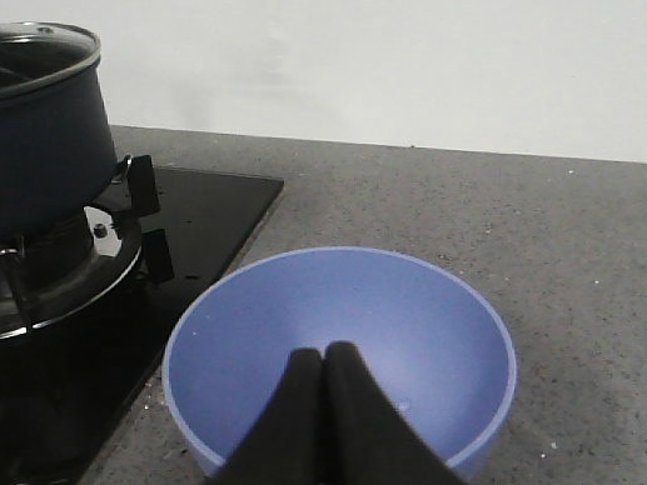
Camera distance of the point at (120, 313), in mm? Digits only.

400

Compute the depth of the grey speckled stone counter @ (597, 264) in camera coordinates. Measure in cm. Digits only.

43.2

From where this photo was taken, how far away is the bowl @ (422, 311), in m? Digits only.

0.294

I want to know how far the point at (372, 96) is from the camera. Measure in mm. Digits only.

607

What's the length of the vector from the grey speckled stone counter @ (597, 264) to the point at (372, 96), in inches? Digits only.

10.9

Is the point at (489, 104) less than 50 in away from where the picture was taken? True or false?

True.

